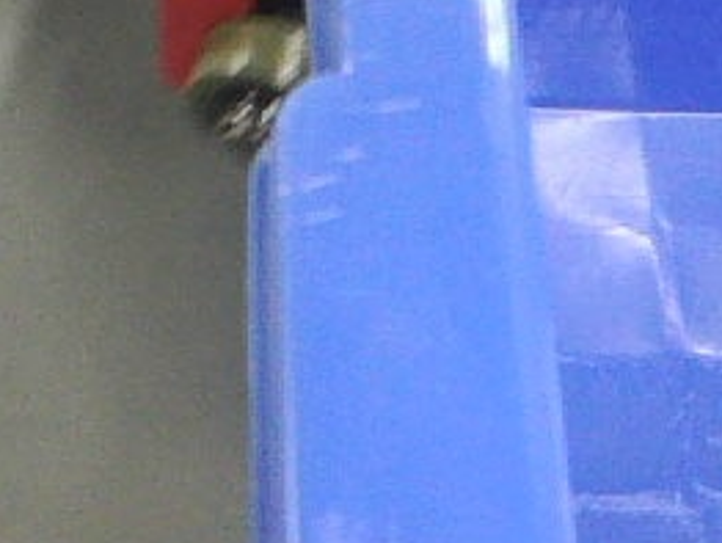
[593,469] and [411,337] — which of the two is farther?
[593,469]

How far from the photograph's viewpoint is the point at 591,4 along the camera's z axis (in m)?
0.28

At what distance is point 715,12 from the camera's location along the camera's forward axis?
0.28 meters

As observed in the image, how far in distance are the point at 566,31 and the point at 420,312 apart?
18.8 cm

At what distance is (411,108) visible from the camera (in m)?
0.12

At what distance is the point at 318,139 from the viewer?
4.57 inches

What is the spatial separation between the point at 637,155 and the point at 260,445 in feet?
0.72

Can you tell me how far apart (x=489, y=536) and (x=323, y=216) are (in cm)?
3.0

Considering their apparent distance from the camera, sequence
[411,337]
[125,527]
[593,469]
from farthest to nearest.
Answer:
[125,527]
[593,469]
[411,337]

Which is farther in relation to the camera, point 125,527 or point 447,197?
point 125,527

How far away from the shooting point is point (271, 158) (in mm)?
115

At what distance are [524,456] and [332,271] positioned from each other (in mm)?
22

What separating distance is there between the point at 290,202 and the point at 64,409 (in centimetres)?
106.0

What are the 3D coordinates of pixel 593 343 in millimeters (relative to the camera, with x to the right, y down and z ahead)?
(51, 16, 296)

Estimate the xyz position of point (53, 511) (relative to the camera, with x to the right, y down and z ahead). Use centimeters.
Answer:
(-23.9, 18.7, 106.9)

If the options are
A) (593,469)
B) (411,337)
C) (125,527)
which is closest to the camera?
(411,337)

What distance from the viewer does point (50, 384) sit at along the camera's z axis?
1.25m

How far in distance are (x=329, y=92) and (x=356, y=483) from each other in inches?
1.40

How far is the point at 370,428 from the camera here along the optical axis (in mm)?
103

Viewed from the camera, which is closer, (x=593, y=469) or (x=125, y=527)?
(x=593, y=469)

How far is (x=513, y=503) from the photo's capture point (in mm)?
100

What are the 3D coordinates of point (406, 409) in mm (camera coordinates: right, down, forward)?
(4, 11, 105)

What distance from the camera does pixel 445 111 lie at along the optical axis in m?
0.12
